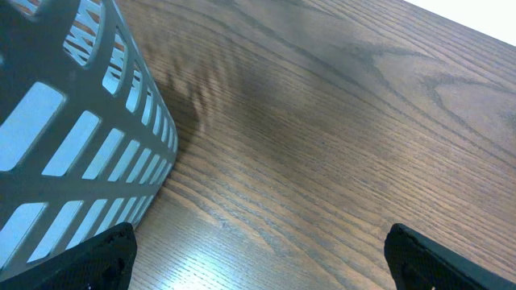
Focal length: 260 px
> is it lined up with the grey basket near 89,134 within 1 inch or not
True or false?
False.
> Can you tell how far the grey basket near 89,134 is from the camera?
About 3.9 inches.
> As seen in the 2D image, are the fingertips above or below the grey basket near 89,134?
Below.
